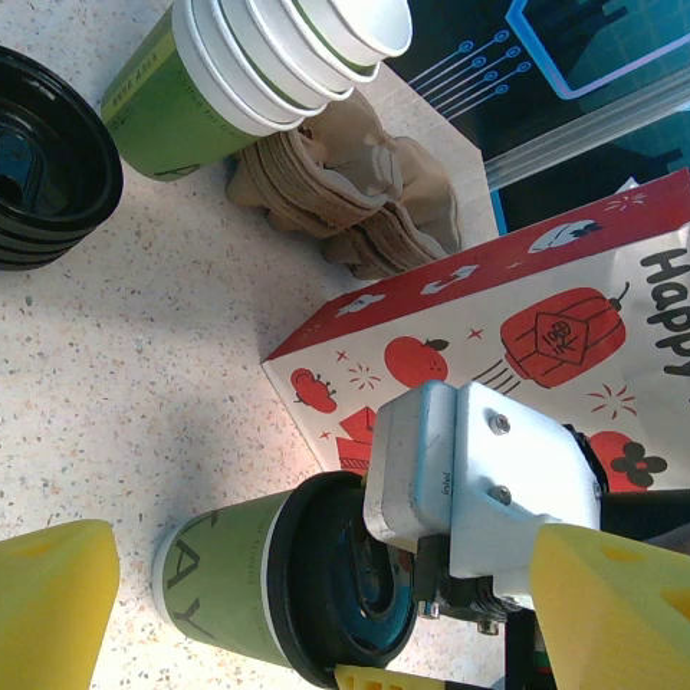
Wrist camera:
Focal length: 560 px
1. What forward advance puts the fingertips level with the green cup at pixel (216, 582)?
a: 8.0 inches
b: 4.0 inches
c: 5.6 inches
b
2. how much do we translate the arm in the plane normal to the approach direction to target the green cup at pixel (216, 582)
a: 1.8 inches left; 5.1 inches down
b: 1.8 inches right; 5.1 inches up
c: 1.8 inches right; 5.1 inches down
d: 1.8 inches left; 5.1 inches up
a
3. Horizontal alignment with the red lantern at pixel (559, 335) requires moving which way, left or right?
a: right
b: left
a
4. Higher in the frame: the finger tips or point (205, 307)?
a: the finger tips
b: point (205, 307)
b
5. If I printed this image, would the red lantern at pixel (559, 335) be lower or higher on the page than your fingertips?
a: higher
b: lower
a
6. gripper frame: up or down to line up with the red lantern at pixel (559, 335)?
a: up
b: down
b
